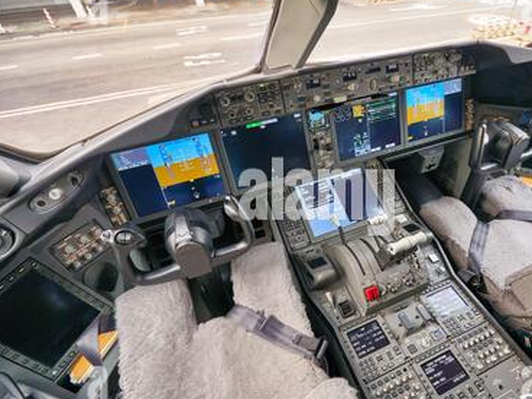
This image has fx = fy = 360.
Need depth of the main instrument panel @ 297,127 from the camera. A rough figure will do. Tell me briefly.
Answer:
The depth is 1.23 m.
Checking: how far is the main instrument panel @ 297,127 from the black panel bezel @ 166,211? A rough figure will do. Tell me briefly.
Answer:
I get 0.50 m.
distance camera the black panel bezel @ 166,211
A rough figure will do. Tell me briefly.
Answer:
Its depth is about 1.17 m.
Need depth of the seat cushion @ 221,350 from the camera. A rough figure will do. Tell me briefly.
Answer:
Close to 0.90 m.
